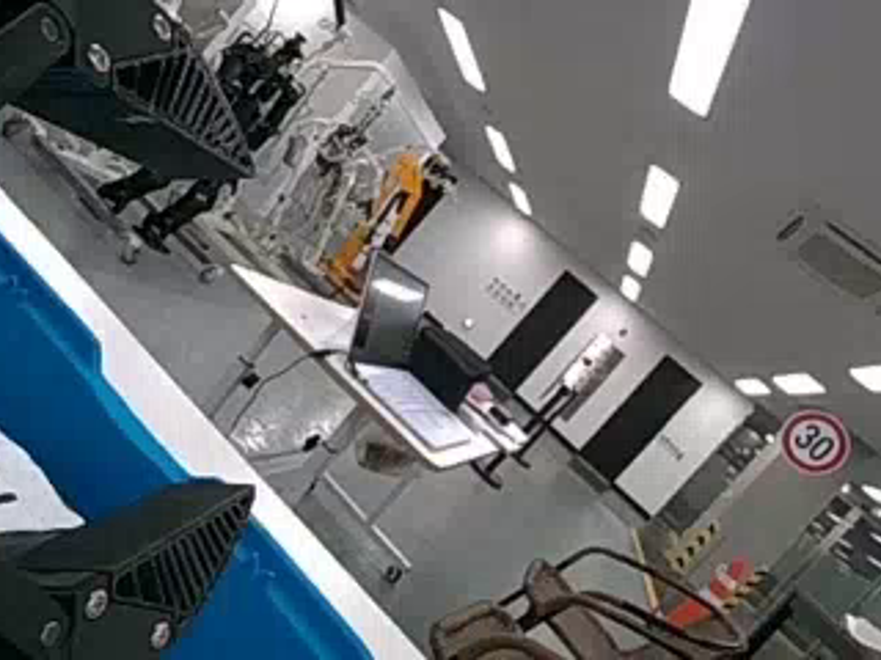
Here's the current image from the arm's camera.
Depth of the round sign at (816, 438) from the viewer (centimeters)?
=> Roughly 429.6 centimeters
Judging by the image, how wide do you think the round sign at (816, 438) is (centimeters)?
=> Roughly 47.7 centimeters
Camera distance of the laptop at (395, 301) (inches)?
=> Roughly 51.9 inches
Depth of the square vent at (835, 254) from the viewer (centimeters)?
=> Roughly 377.1 centimeters
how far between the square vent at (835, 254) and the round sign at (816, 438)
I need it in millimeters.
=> Roughly 1388 millimeters
